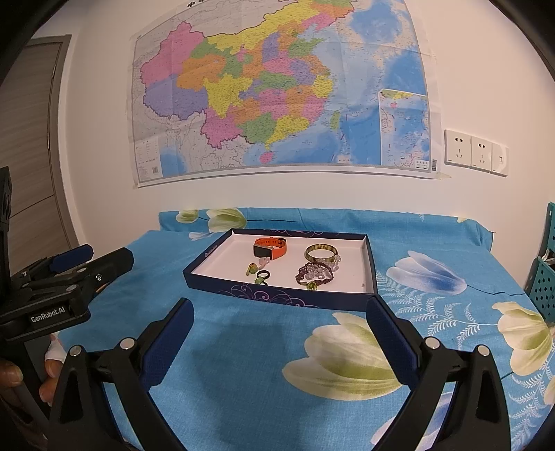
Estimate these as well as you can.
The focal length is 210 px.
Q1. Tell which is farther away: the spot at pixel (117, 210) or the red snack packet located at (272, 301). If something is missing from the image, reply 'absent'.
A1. absent

Q2. Give me the depth of the spot at pixel (293, 244).
A2. about 0.443 metres

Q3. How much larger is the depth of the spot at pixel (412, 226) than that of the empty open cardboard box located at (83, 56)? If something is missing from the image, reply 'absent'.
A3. absent

Q4. Where in the image do you see the bright blue floral tablecloth, and how far from the camera (in metres)? If something is missing from the image, reply 'absent'.
A4. (242, 364), 0.203 metres

Q5. Do you have the box in sight?
A5. yes

Q6. whats closer to the camera the spot at pixel (309, 280) or the spot at pixel (97, 277)
A6. the spot at pixel (97, 277)

